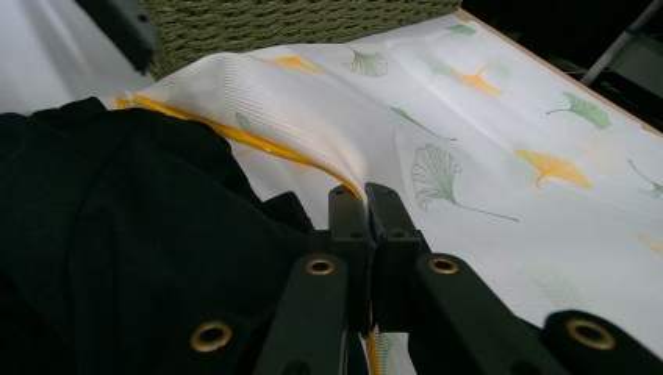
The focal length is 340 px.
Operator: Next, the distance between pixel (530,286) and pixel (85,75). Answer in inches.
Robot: 13.7 in
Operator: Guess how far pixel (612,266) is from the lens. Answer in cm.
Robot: 23.2 cm
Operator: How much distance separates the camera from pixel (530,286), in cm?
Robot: 21.2 cm
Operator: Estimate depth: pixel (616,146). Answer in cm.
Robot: 30.6 cm
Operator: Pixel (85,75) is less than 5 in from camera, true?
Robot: no
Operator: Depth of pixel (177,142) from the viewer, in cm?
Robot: 16.7 cm
